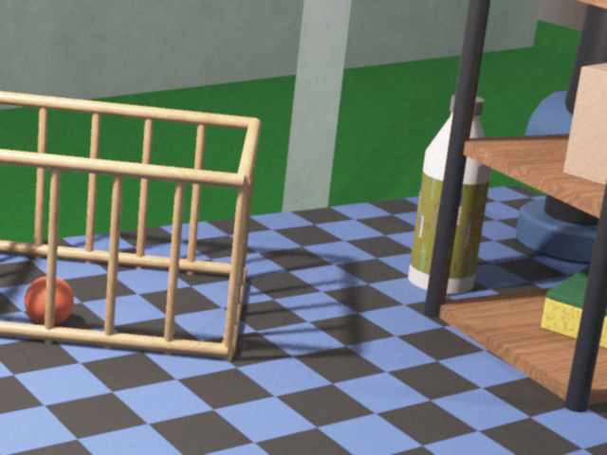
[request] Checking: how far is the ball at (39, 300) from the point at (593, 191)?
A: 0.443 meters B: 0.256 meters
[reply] A
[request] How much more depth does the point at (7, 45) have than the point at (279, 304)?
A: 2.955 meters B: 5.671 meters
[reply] A
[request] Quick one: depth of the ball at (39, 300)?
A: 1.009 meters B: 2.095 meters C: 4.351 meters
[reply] A
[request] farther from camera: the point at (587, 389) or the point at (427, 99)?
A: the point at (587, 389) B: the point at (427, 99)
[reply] B
